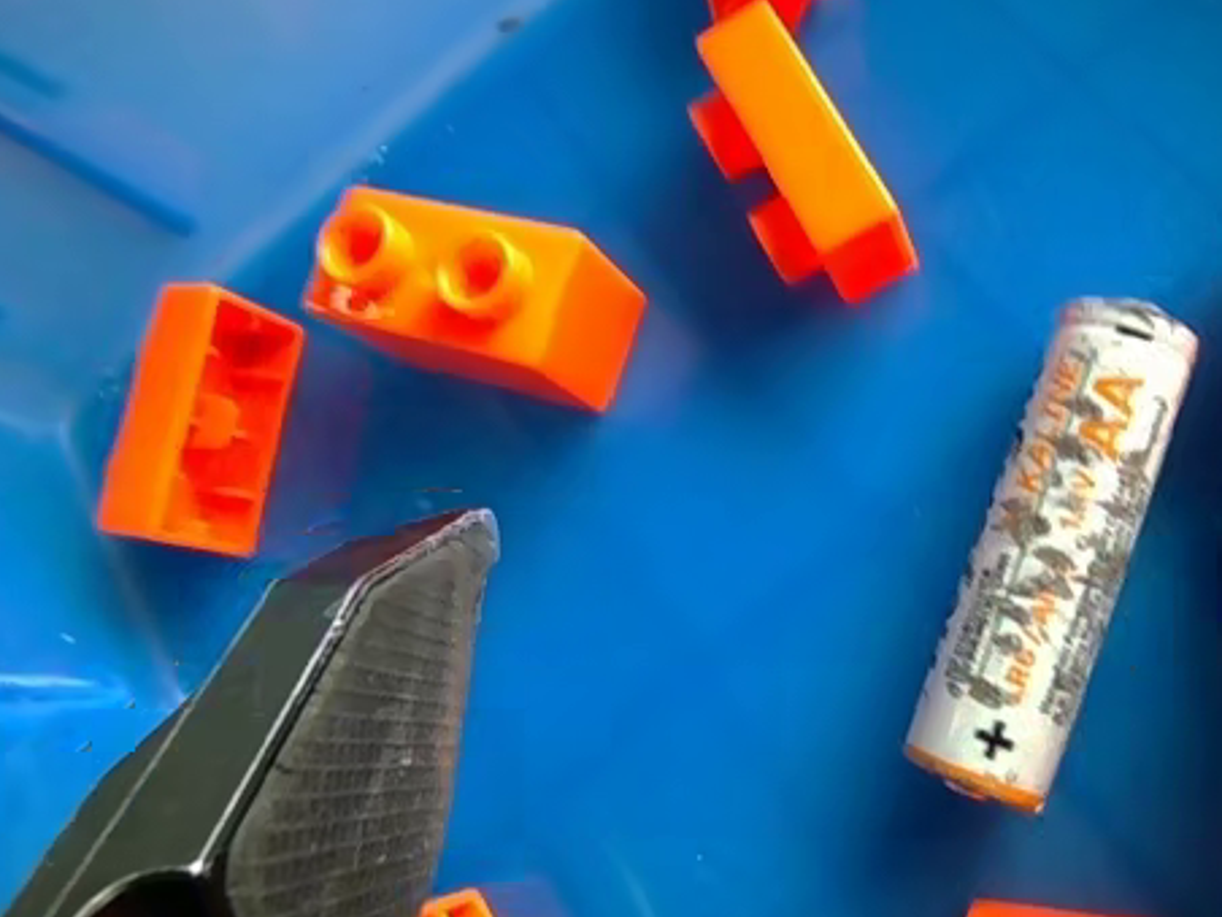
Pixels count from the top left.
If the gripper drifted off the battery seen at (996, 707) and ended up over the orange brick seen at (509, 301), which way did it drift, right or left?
left
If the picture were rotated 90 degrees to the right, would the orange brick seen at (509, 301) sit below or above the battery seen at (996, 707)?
above
